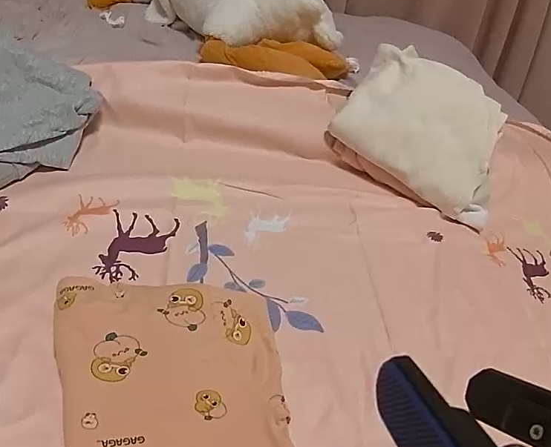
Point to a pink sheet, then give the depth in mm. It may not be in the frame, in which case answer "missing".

<376, 280>, 540 mm

